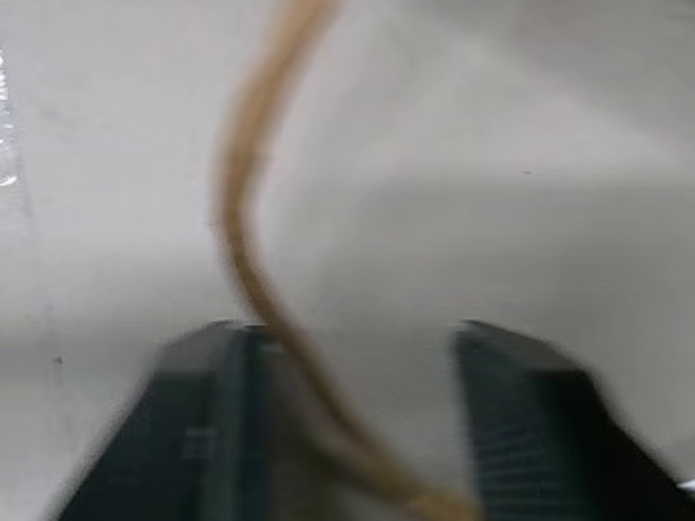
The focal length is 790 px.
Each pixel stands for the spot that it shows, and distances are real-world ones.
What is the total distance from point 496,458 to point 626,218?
0.05 meters

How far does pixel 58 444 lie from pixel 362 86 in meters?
0.07

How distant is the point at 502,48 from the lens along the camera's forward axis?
127mm

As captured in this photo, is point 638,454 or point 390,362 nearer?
point 638,454

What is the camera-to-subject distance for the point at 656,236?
11.7 centimetres

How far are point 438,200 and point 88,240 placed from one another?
0.05 m

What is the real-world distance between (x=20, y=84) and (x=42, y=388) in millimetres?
48

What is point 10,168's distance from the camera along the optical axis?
111 millimetres

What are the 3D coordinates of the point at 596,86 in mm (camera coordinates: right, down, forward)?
(38, -27, 126)

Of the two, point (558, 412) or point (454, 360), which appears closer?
point (558, 412)

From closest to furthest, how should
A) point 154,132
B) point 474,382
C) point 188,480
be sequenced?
point 188,480
point 474,382
point 154,132

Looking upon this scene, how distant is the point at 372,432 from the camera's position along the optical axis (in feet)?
0.33

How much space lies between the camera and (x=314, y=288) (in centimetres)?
10.7

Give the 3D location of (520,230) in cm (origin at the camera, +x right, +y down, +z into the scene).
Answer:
(2.4, -0.4, 11.5)

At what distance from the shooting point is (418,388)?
0.10 meters

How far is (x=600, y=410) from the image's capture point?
0.08m

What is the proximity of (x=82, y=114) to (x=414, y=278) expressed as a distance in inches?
2.16

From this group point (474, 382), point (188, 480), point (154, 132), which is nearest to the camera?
point (188, 480)

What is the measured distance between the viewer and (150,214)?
110 mm

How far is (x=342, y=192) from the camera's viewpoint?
0.11m

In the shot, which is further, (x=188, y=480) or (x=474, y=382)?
(x=474, y=382)

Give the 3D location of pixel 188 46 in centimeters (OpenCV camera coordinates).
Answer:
(-2.5, -3.3, 12.1)

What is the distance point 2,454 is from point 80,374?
0.54 inches
